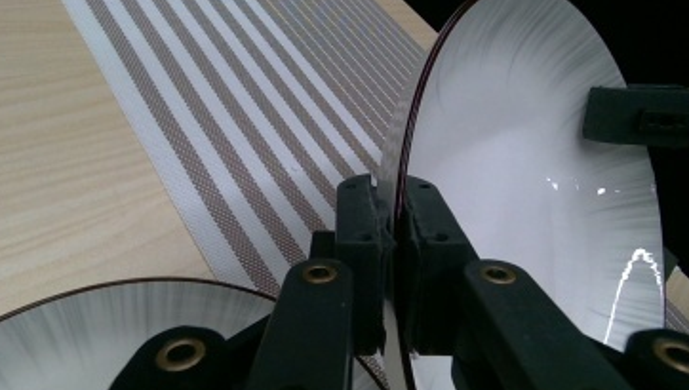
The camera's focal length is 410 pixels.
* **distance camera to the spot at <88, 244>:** 18.9 cm.
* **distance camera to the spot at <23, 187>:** 19.4 cm.
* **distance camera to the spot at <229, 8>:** 34.2 cm.
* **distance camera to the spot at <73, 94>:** 23.4 cm.
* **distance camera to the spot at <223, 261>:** 20.9 cm.
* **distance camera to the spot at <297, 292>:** 6.6 cm.
